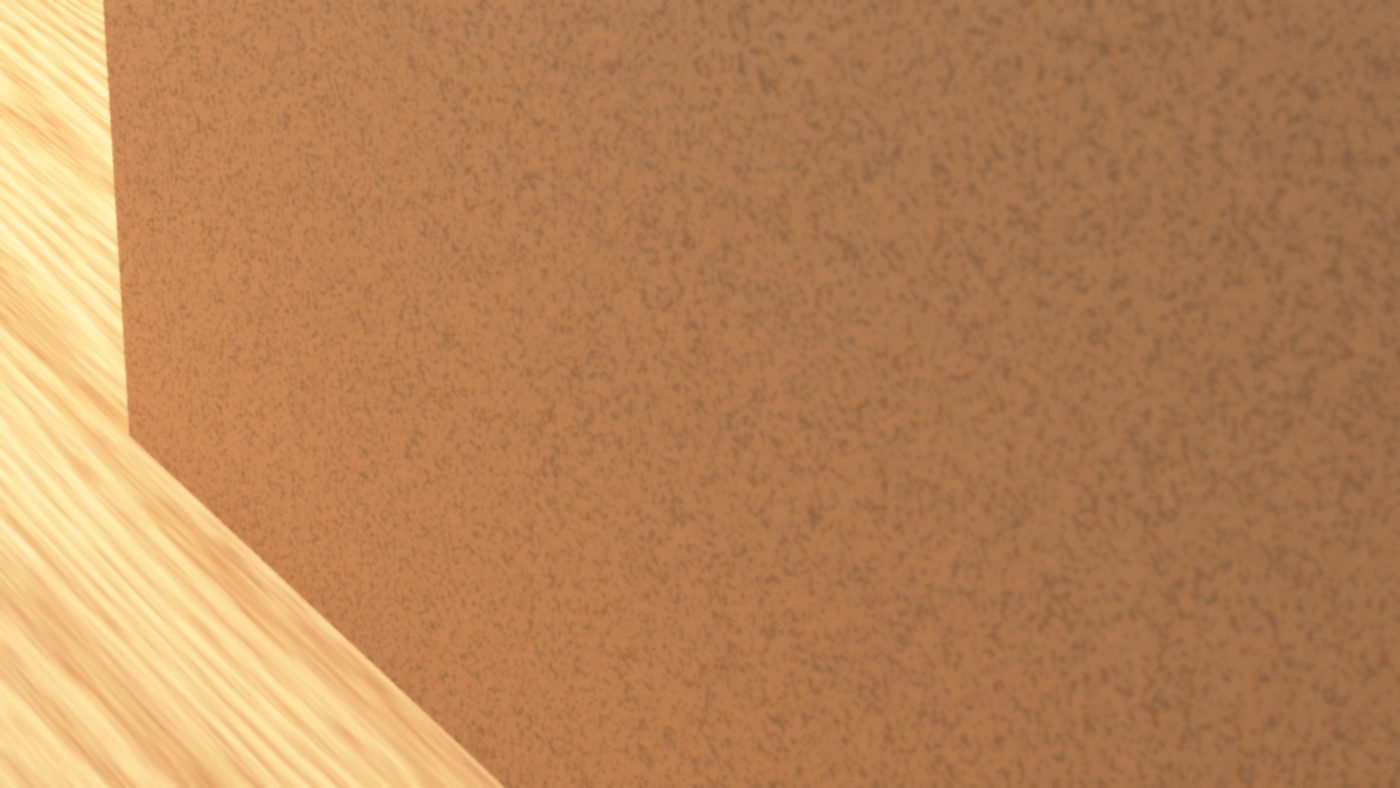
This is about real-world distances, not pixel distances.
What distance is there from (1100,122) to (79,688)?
0.206m

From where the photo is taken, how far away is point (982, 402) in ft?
0.920

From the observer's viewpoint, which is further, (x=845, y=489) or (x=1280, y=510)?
(x=845, y=489)

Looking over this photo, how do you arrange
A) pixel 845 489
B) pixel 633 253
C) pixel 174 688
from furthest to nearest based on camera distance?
pixel 174 688 → pixel 633 253 → pixel 845 489

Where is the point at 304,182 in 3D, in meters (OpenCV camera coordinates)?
(-0.055, -0.029, 0.394)

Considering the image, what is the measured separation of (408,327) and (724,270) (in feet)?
0.257

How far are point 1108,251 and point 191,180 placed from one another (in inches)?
7.98

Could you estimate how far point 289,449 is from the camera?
1.379 ft

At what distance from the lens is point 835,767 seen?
1.045ft

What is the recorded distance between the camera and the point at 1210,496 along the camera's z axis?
25.6 centimetres

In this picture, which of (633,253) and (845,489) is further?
(633,253)

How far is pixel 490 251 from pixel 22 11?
0.327 meters

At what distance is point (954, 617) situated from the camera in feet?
0.961

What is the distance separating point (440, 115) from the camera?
357mm

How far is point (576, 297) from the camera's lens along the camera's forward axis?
0.341 meters

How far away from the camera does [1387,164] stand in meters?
0.229

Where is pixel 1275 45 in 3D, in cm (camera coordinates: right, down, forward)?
(4.8, -2.9, 23.6)

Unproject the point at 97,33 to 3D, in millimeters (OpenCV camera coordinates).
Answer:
(-136, -81, 637)

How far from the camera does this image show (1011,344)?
27.4 cm

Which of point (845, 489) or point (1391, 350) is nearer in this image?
point (1391, 350)

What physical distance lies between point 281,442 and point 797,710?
0.127 meters

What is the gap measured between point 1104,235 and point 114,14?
0.725ft

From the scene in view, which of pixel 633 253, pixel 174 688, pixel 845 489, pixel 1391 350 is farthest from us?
pixel 174 688
